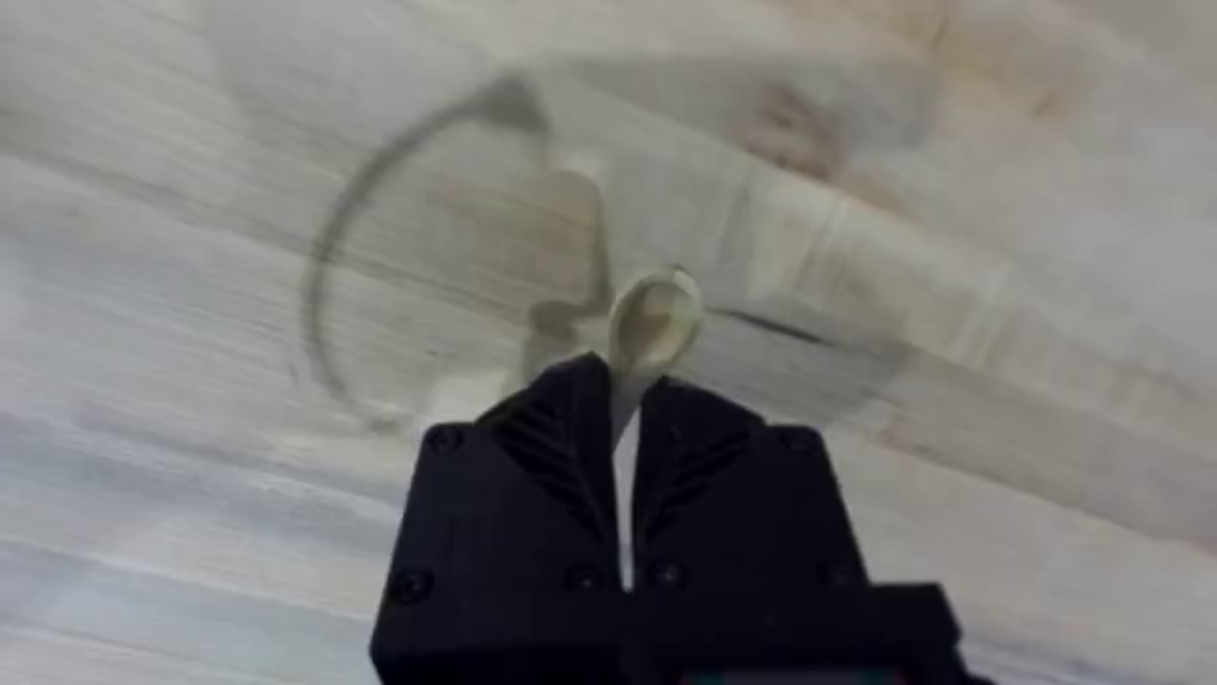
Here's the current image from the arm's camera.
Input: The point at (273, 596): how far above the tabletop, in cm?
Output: It's 0.0 centimetres up.
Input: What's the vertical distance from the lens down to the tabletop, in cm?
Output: It's 25.9 centimetres up.
